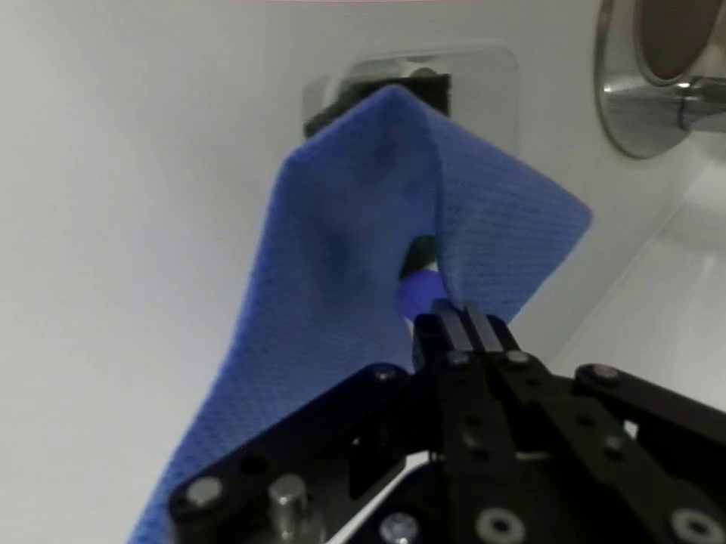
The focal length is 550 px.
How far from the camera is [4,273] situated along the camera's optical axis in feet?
0.738

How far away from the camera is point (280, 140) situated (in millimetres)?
276

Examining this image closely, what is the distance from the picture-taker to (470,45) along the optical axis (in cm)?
32.6

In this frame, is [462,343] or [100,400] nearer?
[462,343]

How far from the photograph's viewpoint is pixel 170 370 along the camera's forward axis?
284 mm

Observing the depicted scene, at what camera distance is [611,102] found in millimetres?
429

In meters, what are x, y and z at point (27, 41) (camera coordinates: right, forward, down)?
(-0.123, 0.204, -0.085)

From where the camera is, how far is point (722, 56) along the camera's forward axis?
1.661 feet

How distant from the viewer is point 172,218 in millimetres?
257

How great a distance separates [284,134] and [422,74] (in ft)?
0.302

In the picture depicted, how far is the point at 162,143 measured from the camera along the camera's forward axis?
0.244 metres

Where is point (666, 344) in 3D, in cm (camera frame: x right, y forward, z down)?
(27.0, 49.2, 6.5)

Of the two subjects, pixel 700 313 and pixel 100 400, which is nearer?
pixel 100 400

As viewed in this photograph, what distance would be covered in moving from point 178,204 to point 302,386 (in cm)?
12.8

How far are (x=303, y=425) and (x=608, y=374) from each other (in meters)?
0.070

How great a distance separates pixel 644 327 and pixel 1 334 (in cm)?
49.6

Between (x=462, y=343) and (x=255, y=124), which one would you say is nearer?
(x=462, y=343)

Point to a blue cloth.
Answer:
(347, 235)
